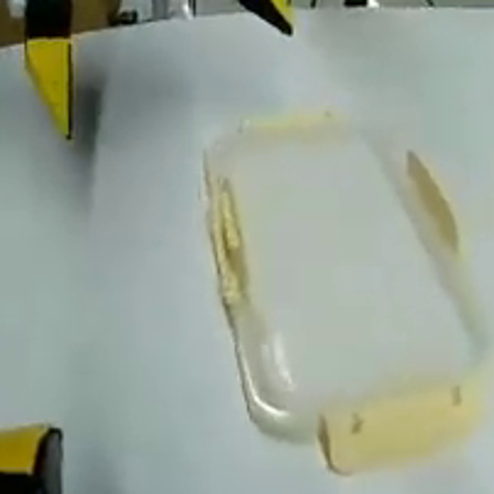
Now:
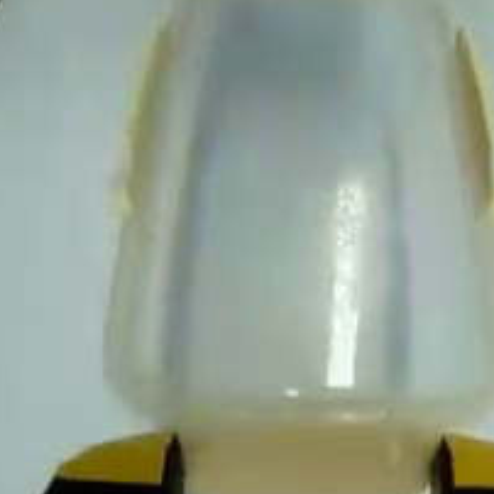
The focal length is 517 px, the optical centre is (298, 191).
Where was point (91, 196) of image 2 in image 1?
[94, 299]
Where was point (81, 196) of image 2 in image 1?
[82, 301]
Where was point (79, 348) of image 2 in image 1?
[127, 464]
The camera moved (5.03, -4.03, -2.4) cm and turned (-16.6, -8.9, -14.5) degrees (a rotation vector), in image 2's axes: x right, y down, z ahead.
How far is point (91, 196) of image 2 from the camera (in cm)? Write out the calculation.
Match in image 1: (94, 299)
Lens distortion: too large to triangulate
Depth by eye ≈ 26.0 cm
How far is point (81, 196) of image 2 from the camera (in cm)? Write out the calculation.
Match in image 1: (82, 301)
Lens distortion: too large to triangulate
Depth by eye ≈ 25.9 cm
